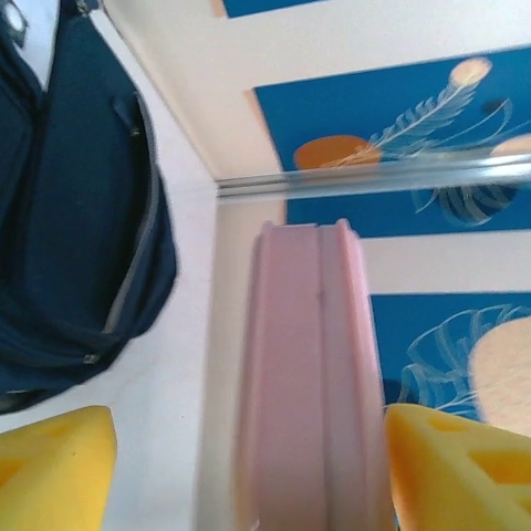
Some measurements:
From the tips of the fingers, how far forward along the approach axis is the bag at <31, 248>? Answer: ~156 mm
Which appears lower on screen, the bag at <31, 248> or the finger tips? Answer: The finger tips
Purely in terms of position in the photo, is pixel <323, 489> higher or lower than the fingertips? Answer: Lower
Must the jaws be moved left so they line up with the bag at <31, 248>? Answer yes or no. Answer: Yes
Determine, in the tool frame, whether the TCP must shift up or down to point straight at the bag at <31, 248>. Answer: Down
